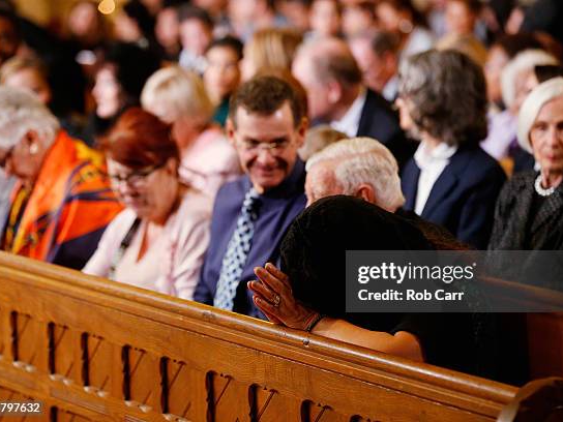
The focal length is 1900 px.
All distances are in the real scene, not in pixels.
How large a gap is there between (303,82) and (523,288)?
4237 mm

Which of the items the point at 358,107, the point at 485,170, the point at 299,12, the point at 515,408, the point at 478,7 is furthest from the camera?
the point at 299,12

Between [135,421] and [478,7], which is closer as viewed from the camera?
[135,421]

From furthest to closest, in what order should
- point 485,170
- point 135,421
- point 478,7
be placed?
point 478,7, point 485,170, point 135,421

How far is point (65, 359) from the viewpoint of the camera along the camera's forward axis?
6135 millimetres

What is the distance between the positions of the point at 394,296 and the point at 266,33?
259 inches

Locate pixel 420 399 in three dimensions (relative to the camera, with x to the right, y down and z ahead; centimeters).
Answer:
(30, 41, 415)

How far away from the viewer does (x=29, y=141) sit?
8121 mm

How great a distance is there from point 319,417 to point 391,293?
1.19ft

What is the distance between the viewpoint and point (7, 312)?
6527mm

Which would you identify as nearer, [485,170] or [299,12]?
[485,170]

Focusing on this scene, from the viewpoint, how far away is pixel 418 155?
24.8 feet

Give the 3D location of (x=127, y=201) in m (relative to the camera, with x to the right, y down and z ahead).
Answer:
(-0.55, -0.04, 6.86)

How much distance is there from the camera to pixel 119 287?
18.6 feet

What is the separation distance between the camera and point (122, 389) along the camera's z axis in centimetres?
570

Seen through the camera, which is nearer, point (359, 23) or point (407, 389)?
point (407, 389)

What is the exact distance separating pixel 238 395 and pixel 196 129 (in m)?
4.63

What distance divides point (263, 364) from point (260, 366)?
22 millimetres

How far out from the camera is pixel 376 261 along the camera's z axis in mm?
4390

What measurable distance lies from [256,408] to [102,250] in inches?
95.4

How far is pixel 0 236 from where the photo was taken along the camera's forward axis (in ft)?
27.7

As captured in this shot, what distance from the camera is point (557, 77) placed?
7.26 meters

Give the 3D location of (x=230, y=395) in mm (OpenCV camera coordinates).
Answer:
(-137, 493, 5086)
